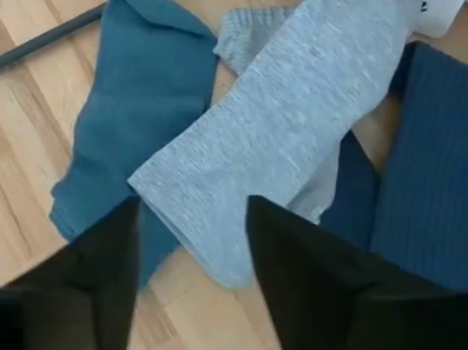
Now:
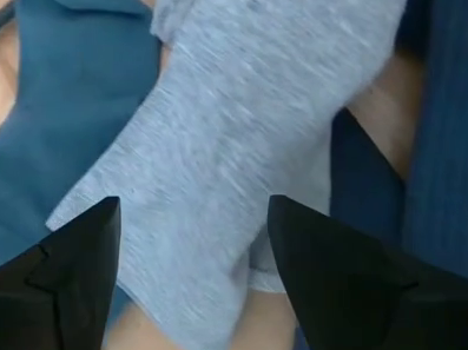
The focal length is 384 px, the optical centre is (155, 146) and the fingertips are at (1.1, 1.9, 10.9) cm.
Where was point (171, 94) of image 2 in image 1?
[240, 99]
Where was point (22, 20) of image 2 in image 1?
[106, 25]
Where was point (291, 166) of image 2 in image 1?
[326, 153]
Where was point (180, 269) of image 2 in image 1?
[235, 216]
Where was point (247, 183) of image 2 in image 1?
[299, 160]
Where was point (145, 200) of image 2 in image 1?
[212, 168]
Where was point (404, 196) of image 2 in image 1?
[379, 183]
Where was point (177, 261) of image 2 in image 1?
[231, 211]
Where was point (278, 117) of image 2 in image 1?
[322, 121]
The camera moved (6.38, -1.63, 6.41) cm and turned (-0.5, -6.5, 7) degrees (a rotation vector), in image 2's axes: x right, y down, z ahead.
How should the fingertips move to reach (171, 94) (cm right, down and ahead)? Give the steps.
In image 1: (240, 99)
Lens distortion: small
Corrected for the turn = (240, 99) rotated by (0.5, 6.5, -7) degrees = (280, 81)
Disparity in x = 280 − 171 = 109 px
Pixels from centre = 280 − 155 = 125 px
Depth = (focal length × move right − pixels from centre × move ahead) / disparity = (384 × 6.38 − 125 × 6.41) / 109 = (2449.92 − 801.25) / 109 = 1648.67 / 109 = 15.1 cm
Right of the camera = (x − centre x) × depth / focal length = (171 − 155) × 15.1 / 384 = 0.6 cm
Down from the camera = (y − centre y) × depth / focal length = (94 − 146) × 15.1 / 384 = -2.0 cm
From the fingertips = (right, down, depth) − fingertips = (0.6, -2.0, 15.1) − (1.1, 1.9, 10.9) = (-0.5, -3.9, 4.2) cm
Is that point where the fingertips would close? no
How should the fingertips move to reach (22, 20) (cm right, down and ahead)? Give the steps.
In image 1: (106, 25)
Lens distortion: small
Corrected for the turn = (106, 25) rotated by (0.5, 6.5, -7) degrees = (135, 27)
Disparity in x = 135 − 22 = 113 px
Pixels from centre = 135 − 155 = -20 px
Depth = (focal length × move right − pixels from centre × move ahead) / disparity = (384 × 6.38 − (-20) × 6.41) / 113 = (2449.92 − (-128.2)) / 113 = 2578.12 / 113 = 22.8 cm
Right of the camera = (x − centre x) × depth / focal length = (22 − 155) × 22.8 / 384 = -7.9 cm
Down from the camera = (y − centre y) × depth / focal length = (20 − 146) × 22.8 / 384 = -7.5 cm
From the fingertips = (right, down, depth) − fingertips = (-7.9, -7.5, 22.8) − (1.1, 1.9, 10.9) = (-9.0, -9.4, 11.9) cm
Is that point where the fingertips would close? no
